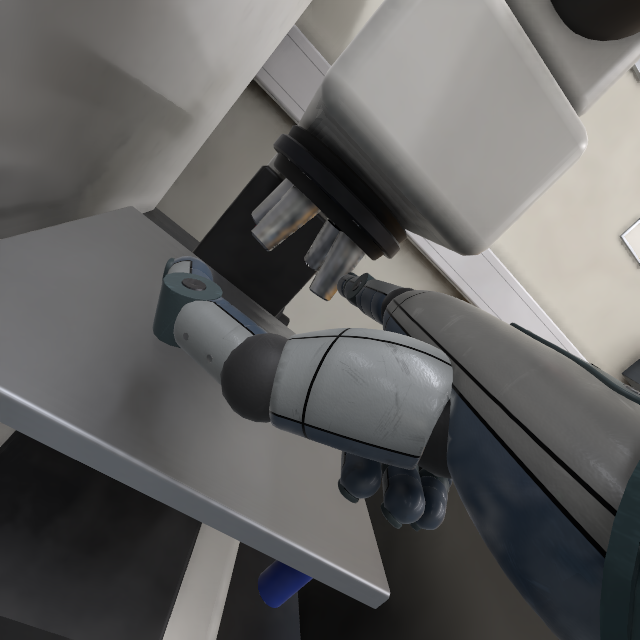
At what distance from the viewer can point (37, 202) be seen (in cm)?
36.0

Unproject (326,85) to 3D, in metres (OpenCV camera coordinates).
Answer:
(0.002, -0.086, 0.136)

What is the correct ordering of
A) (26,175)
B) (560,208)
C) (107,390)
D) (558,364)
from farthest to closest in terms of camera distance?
(560,208)
(26,175)
(107,390)
(558,364)

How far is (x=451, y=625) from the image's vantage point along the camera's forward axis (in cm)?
29.8

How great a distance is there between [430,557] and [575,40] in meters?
0.39

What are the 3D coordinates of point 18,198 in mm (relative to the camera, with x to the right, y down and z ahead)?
(-264, -106, 325)

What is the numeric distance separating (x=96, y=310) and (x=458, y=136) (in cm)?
16.9

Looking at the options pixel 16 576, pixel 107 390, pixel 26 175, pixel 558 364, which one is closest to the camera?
pixel 558 364

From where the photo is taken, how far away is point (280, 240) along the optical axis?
0.22m

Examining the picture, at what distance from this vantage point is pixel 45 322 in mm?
139

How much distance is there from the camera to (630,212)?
1.13m

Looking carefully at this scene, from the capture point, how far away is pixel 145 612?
0.19 meters

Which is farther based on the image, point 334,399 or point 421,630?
point 421,630

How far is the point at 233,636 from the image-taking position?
0.886ft

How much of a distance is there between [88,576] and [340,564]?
0.13 meters

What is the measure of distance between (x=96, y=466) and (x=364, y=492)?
0.286 ft

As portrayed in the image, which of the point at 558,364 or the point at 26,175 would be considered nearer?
the point at 558,364

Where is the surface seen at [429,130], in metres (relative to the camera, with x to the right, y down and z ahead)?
(0.041, -0.072, 0.141)

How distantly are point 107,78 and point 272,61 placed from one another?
65.3 cm

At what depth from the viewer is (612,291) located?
1.23 metres

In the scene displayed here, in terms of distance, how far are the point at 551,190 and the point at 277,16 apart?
2.884ft

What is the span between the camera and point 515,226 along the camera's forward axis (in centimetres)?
110.3

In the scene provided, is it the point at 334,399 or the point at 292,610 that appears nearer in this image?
the point at 334,399
